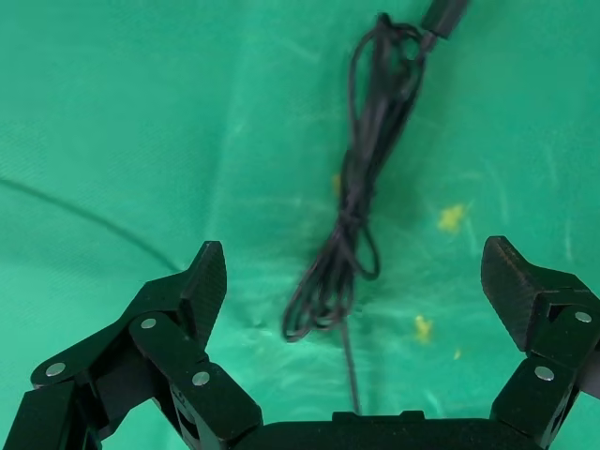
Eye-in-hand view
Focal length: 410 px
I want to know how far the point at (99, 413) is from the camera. About 94 mm from the camera.
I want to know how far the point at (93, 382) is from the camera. About 91 mm from the camera.
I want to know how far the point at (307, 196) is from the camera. About 183 mm from the camera.
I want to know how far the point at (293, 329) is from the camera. About 193 mm from the camera.
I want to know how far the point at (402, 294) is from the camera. About 199 mm from the camera.
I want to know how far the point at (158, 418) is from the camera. About 195 mm from the camera.
